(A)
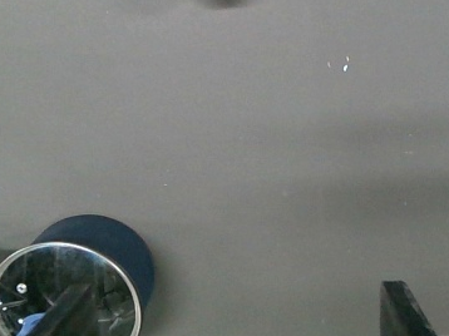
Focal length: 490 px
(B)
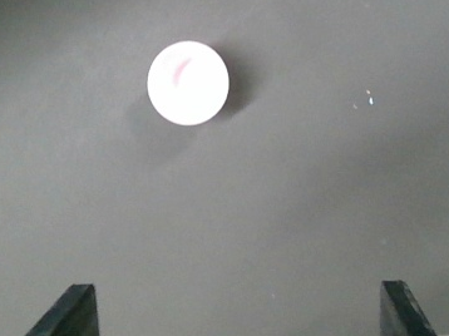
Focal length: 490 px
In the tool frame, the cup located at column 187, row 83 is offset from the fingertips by 7 centimetres left, 8 centimetres up and 33 centimetres forward.
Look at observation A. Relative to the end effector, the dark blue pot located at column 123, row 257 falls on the left.
